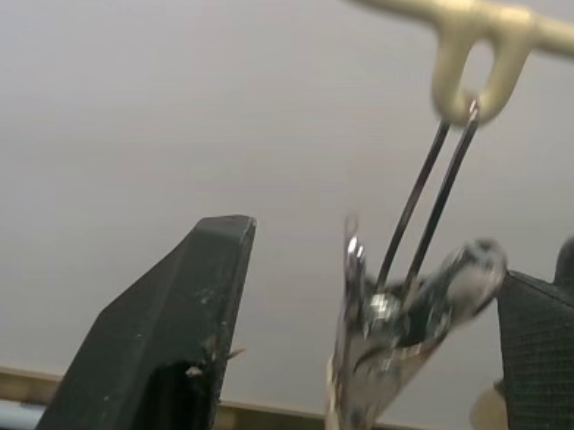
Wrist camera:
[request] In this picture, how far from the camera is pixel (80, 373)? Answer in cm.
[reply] About 6.9 centimeters from the camera.
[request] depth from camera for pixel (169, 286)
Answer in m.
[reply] About 0.076 meters.
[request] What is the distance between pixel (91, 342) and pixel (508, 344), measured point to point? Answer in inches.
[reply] roughly 2.8 inches
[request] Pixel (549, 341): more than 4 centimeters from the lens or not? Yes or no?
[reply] yes
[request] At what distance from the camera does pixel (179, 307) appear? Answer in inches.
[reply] About 2.8 inches.
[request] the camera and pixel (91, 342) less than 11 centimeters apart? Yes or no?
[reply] yes
